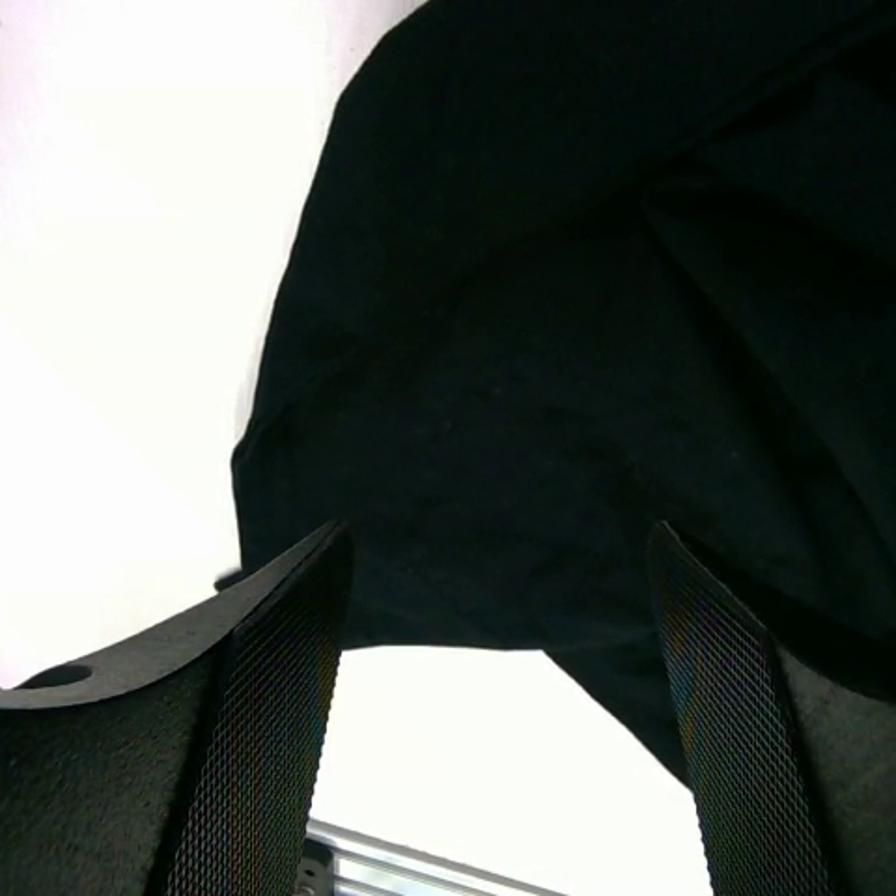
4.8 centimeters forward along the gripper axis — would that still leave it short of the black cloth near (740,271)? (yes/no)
Yes.
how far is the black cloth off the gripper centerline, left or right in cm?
Right: 6.0 centimeters.
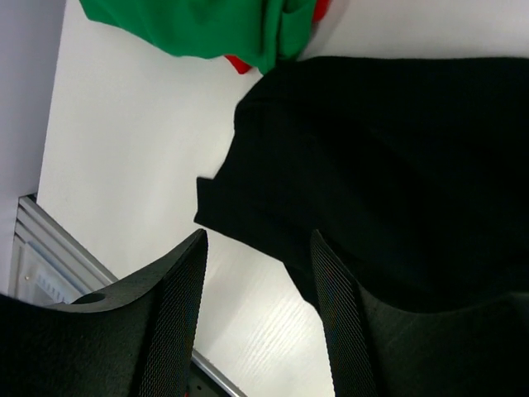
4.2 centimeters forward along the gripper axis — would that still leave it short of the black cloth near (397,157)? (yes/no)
Yes.
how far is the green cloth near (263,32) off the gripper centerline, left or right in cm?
Right: 0.3 centimeters.
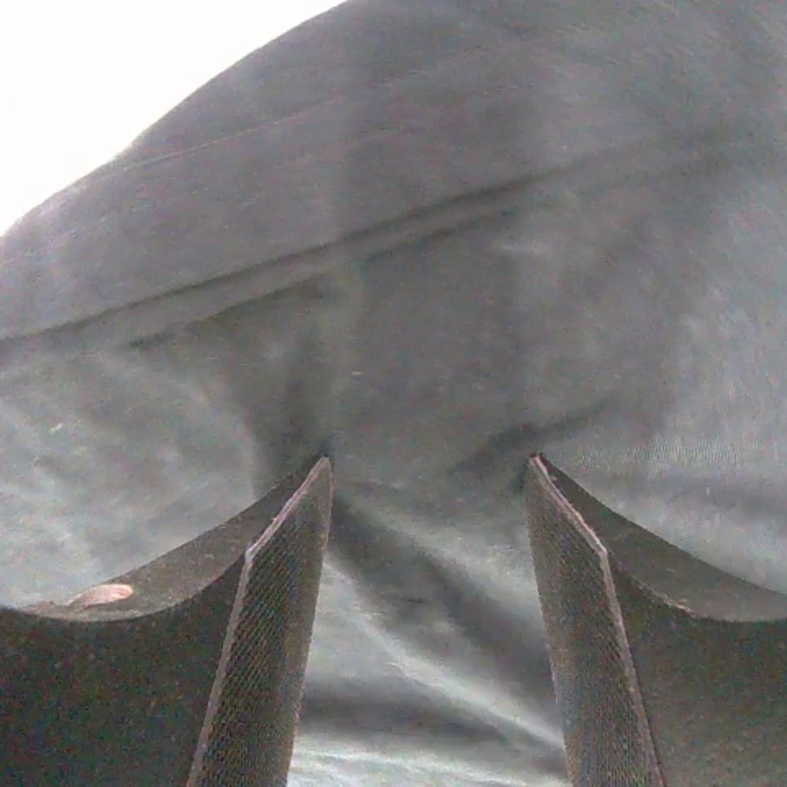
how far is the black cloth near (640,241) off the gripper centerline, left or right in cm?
Right: 4.1 centimeters.
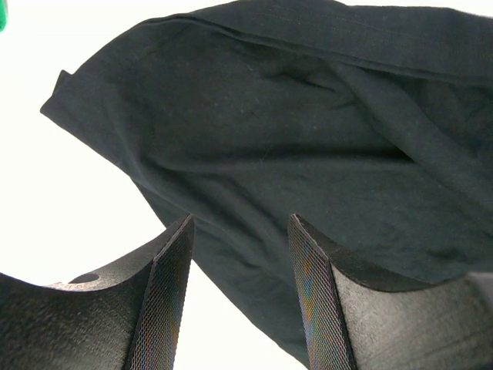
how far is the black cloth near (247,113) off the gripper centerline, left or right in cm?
Right: 0.5 centimeters.
